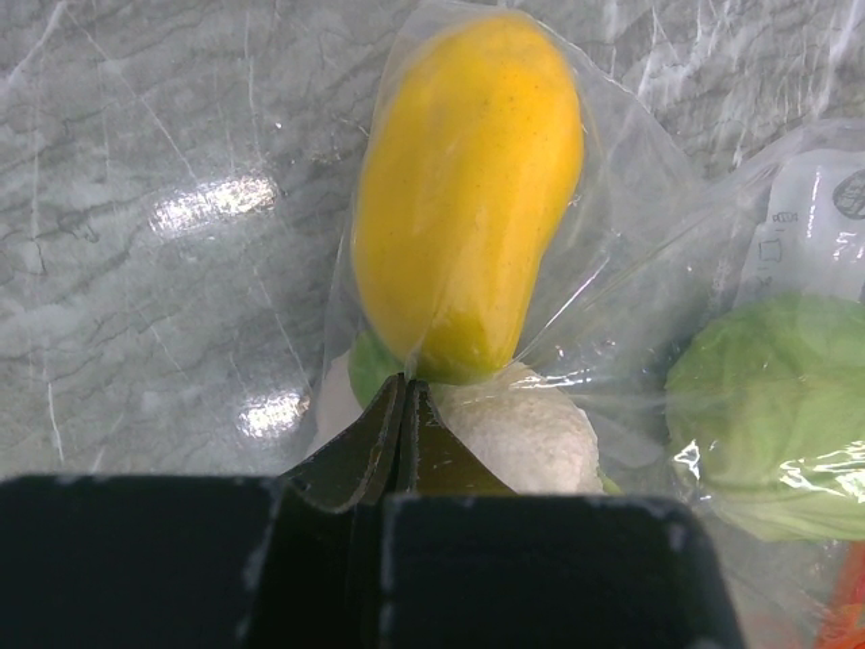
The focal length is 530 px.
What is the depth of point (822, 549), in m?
0.30
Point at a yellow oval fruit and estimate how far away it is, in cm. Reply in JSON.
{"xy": [473, 165], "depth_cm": 14.1}
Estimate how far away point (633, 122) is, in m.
0.22
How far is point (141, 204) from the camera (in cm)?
18.6
